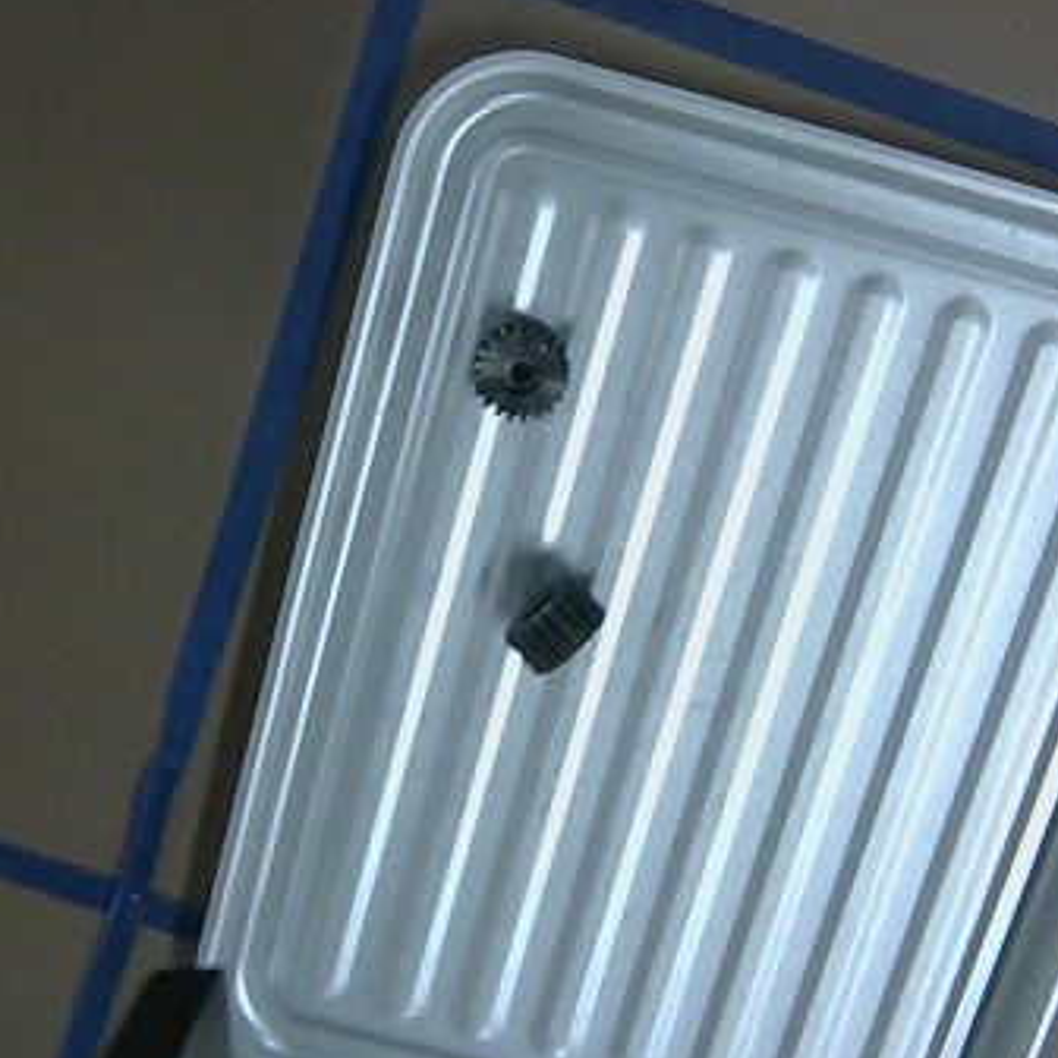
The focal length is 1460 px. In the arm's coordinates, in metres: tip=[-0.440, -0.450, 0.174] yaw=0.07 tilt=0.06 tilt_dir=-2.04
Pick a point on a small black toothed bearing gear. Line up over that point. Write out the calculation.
Small black toothed bearing gear: pixel (562, 621)
Spot straight below the gripper: (633, 590)
Error right in the picture ≈ -0.016 m
Error up in the picture ≈ -0.004 m
Picture right, in the arm's axes = (cos(yaw), sin(yaw)) = (cos(0.07), sin(0.07)) = (0.998, 0.070)
Picture up, in the arm's axes = (-sin(yaw), cos(yaw)) = (-0.070, 0.998)
Move = error right × picture right + error up × picture up = -0.016 × (0.998, 0.070) + (-0.004) × (-0.070, 0.998) = (-0.016, -0.005) m
Target = tip + move = (-0.440, -0.450) + (-0.016, -0.005) = (-0.456, -0.455) m
Length of the move = √((-0.016)² + (-0.005)²) = 0.017 m
Already lined up (within 0.02 m)? 0.017 < 0.02, so yes
